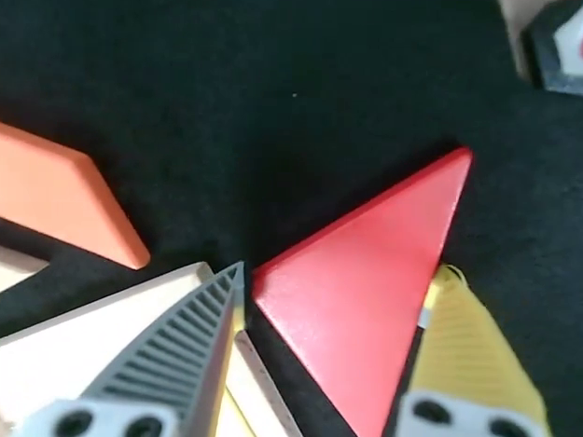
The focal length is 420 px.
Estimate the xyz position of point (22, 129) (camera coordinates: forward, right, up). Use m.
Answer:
(0.119, -0.077, 0.026)

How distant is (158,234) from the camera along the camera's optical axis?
4.94 inches

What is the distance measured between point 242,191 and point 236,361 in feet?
0.179

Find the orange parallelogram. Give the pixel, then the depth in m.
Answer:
(59, 202), 0.118 m

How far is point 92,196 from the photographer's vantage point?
0.116 metres

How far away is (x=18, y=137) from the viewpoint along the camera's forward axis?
0.114m

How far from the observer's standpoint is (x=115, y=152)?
0.387 feet

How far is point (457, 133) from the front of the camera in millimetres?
103

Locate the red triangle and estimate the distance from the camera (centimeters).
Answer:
[367, 282], 11.4 centimeters

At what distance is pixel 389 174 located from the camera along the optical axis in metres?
0.109

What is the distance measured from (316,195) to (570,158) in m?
0.061

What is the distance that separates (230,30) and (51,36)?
0.048 metres

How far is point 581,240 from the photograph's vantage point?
10.8 centimetres

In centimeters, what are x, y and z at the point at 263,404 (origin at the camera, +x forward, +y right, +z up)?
(13.7, -0.9, -6.0)

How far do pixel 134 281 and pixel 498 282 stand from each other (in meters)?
0.106

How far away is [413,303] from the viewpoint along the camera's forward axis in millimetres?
115

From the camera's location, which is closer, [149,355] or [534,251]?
[149,355]

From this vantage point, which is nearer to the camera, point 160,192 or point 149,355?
point 149,355
